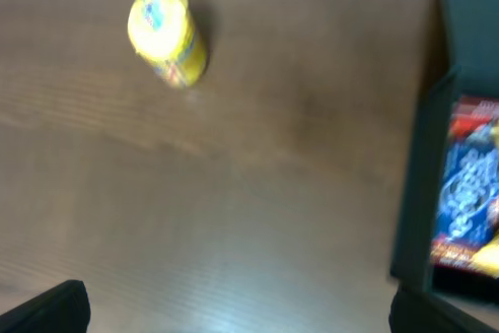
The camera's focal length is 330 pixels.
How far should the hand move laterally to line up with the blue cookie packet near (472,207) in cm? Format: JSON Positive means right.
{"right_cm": 18.0}
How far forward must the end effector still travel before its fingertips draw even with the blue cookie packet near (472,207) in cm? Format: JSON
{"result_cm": 14.5}
